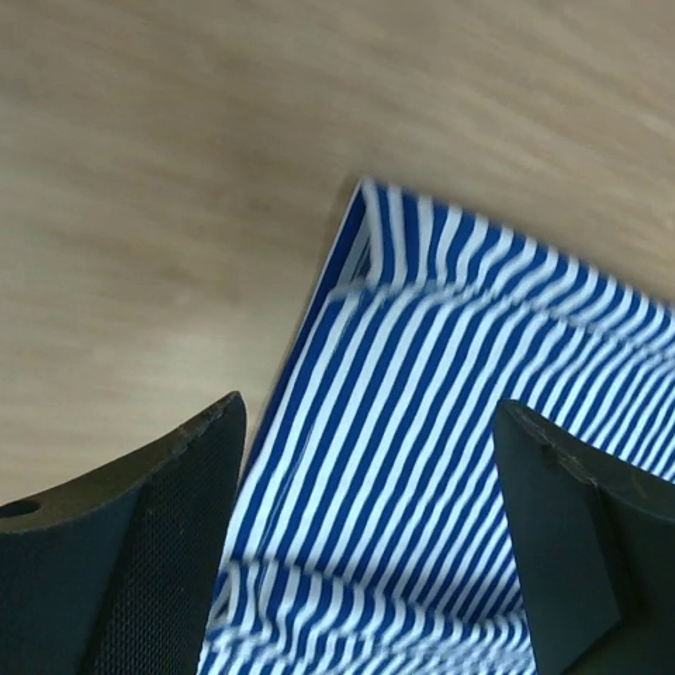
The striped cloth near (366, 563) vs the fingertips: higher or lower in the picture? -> Lower.
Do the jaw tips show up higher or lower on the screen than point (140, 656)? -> Higher.
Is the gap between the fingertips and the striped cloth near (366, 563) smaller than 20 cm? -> Yes.
